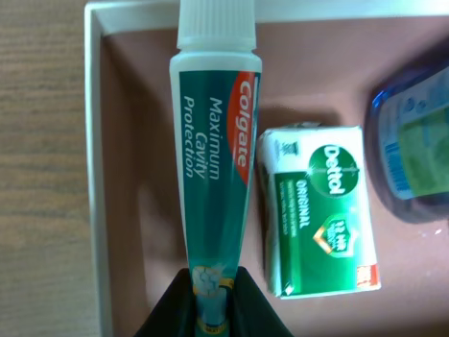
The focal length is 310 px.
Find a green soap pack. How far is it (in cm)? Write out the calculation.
Pixel: (318, 213)
Endpoints: (305, 125), (324, 294)
Size in the image = √((324 - 305)² + (294 - 125)²) = 170 px
True size ≈ 8.5 cm
Depth = focal length × true size / size in the image = 310 × 8.5 / 170 = 15.5 cm
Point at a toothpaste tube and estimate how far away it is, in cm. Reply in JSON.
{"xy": [216, 164], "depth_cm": 7.0}
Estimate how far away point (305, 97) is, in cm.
19.3
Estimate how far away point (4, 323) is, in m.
0.165
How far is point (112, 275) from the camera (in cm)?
9.8
